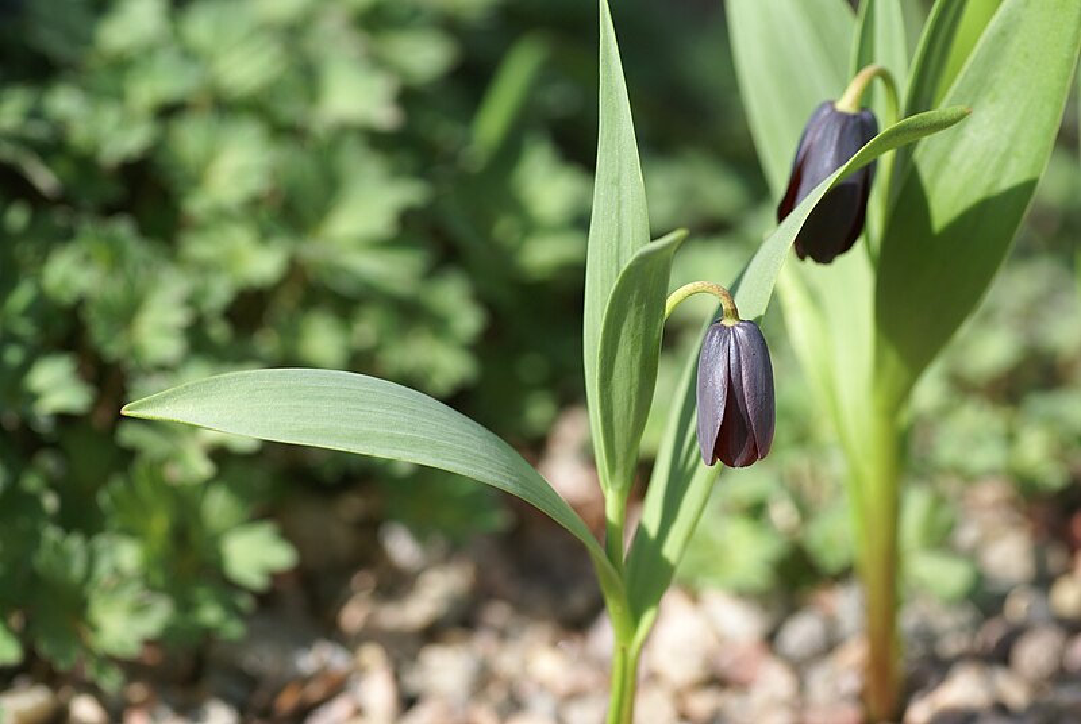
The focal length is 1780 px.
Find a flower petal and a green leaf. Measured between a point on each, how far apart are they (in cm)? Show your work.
Flower petal: at (712, 388), depth ≈ 28.7 cm
Green leaf: at (680, 445), depth ≈ 31.8 cm
Gap across the image ≈ 1.1 cm
Depth gap = 31.8 - 28.7 = 3.1 cm
Distance = √(gap across the image² + depth gap²) = √(1.1² + 3.1²) = 3.3 cm
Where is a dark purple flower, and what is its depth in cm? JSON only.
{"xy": [819, 165], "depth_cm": 30.7}
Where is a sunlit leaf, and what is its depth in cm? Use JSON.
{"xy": [633, 355], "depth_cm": 29.3}
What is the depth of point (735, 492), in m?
0.451
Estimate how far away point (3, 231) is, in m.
0.415
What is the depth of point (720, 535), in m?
0.441
